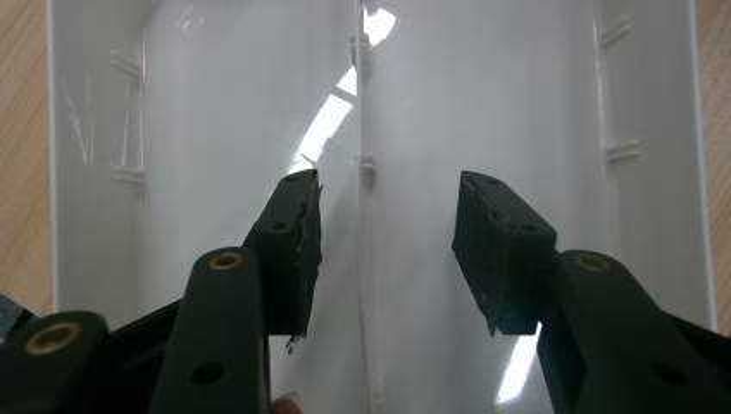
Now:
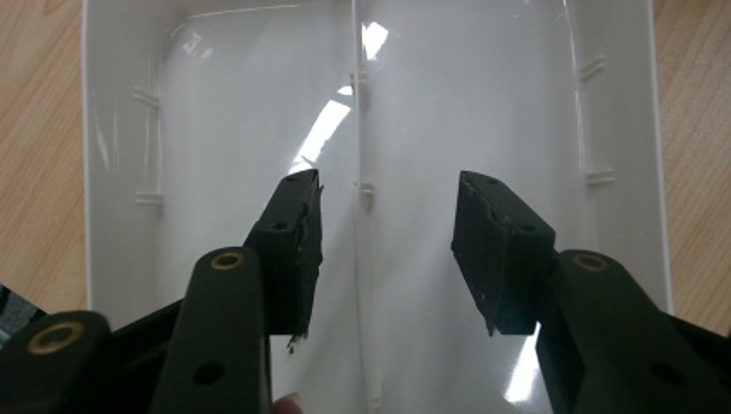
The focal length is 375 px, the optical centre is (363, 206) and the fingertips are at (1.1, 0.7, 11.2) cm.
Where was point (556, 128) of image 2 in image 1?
[574, 100]
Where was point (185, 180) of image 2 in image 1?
[169, 158]
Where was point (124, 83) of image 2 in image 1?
[100, 47]
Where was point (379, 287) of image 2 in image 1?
[380, 279]
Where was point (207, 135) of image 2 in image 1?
[194, 110]
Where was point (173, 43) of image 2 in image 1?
[156, 9]
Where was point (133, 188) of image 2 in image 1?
[110, 164]
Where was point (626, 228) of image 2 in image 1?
[653, 206]
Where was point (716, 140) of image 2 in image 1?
out of view
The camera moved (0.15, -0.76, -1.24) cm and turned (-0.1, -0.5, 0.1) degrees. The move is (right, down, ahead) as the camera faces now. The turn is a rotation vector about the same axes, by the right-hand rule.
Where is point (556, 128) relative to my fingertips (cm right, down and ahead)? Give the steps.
Same point in image 1: (574, 100)
Lens distortion: small
Without the rotation = (574, 100) rotated by (0.1, 0.5, -0.1) degrees = (578, 98)
Shift in y = 98 − 128 = -30 px
Pixels from centre = 98 − 206 = -108 px
Depth = (focal length × move down − pixels from centre × move ahead) ÷ shift = (375 × (-0.76) − (-108) × (-1.24)) ÷ (-30) = (-285 − 133.92) ÷ (-30) = -418.92 ÷ (-30) = 14.0 cm
Right of the camera = (x − centre x) × depth ÷ focal length = (556 − 363) × 14.0 ÷ 375 = 7.2 cm
Down from the camera = (y − centre y) × depth ÷ focal length = (128 − 206) × 14.0 ÷ 375 = -2.9 cm
Offset = (right, down, depth) − fingertips = (7.2, -2.9, 14.0) − (1.1, 0.7, 11.2) = (6.1, -3.6, 2.8) cm
Between the fingers? no
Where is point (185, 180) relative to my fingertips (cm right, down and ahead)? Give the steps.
Same point in image 1: (169, 158)
Lens distortion: small
Without the rotation = (169, 158) rotated by (0.1, 0.5, -0.1) degrees = (173, 158)
Shift in y = 158 − 180 = -22 px
Pixels from centre = 158 − 206 = -48 px
Depth = (focal length × move down − pixels from centre × move ahead) ÷ shift = (375 × (-0.76) − (-48) × (-1.24)) ÷ (-22) = (-285 − 59.52) ÷ (-22) = -344.52 ÷ (-22) = 15.7 cm
Right of the camera = (x − centre x) × depth ÷ focal length = (185 − 363) × 15.7 ÷ 375 = -7.5 cm
Down from the camera = (y − centre y) × depth ÷ focal length = (180 − 206) × 15.7 ÷ 375 = -1.1 cm
Offset = (right, down, depth) − fingertips = (-7.5, -1.1, 15.7) − (1.1, 0.7, 11.2) = (-8.6, -1.8, 4.5) cm
Between the fingers? no
